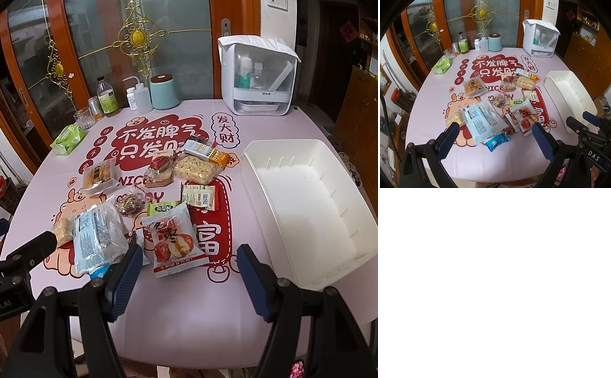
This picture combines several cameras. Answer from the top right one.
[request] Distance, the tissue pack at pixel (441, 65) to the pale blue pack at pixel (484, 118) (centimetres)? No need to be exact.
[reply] 47 centimetres
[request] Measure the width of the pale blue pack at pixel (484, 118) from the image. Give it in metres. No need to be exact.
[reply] Around 0.12 metres across.
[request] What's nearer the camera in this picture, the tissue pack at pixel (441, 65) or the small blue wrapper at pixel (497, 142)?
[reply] It's the small blue wrapper.
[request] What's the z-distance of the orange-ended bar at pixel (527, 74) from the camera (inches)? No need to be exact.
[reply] It's roughly 17 inches from the lens.
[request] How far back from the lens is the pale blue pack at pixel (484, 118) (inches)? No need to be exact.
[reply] It's 12 inches away.
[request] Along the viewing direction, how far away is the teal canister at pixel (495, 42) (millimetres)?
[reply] Approximately 562 millimetres.
